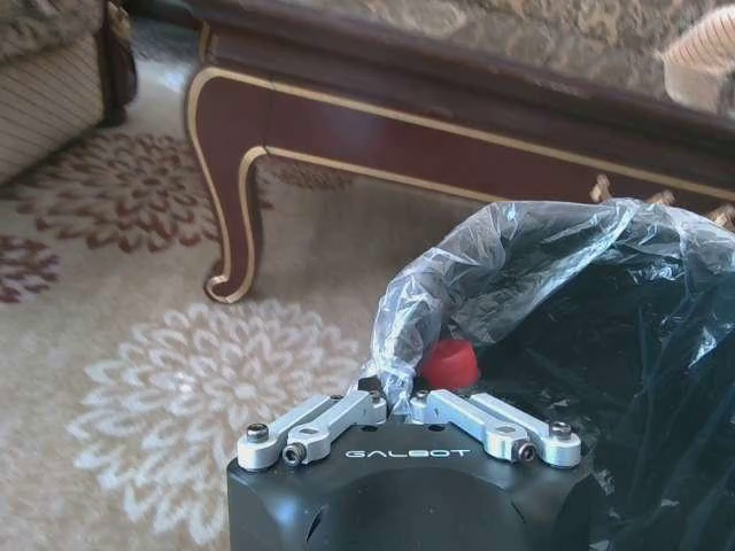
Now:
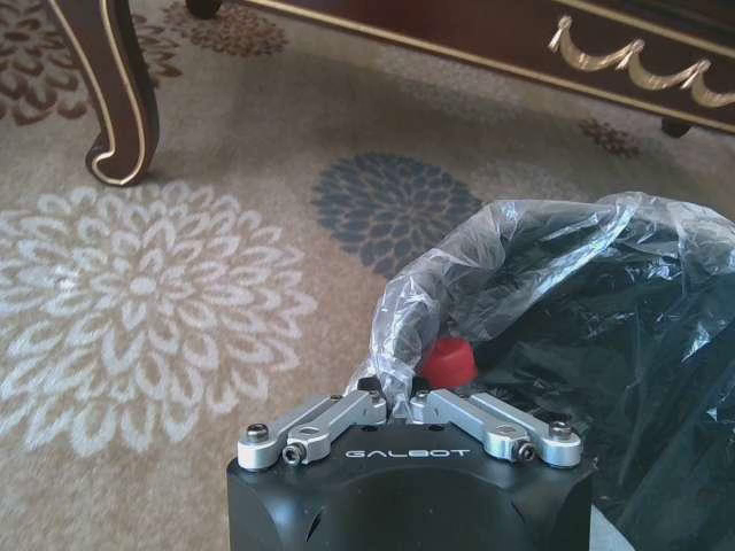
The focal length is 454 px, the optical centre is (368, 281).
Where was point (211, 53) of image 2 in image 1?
[297, 189]
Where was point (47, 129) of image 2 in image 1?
[171, 255]
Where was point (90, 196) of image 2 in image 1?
[203, 312]
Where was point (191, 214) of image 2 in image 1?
[282, 327]
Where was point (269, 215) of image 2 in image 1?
[347, 329]
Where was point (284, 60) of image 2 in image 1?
[355, 192]
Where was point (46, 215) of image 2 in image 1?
[170, 327]
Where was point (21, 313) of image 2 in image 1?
[151, 412]
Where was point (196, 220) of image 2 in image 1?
[287, 334]
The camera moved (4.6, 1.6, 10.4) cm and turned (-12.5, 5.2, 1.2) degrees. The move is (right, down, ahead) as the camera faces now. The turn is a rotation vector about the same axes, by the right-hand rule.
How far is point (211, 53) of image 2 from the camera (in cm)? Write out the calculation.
Match in image 1: (297, 189)
Lens distortion: small
Without the rotation = (297, 189) rotated by (12.5, -5.2, -1.2) degrees = (244, 78)
Parallax in x = 244 - 211 = 33 px
Pixels from centre = 244 - 368 = -124 px
Depth = (focal length * move right - pixels from centre * move ahead) / parallax = (454 * 4.6 - (-124) * 10.4) / 33 = (2088.4 - (-1289.6)) / 33 = 3378 / 33 = 102.4 cm
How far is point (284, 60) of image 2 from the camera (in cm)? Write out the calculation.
Match in image 1: (355, 192)
Lens distortion: small
Without the rotation = (355, 192) rotated by (12.5, -5.2, -1.2) degrees = (308, 82)
Parallax in x = 308 - 284 = 24 px
Pixels from centre = 308 - 368 = -60 px
Depth = (focal length * move right - pixels from centre * move ahead) / parallax = (454 * 4.6 - (-60) * 10.4) / 24 = (2088.4 - (-624)) / 24 = 2712.4 / 24 = 113.0 cm
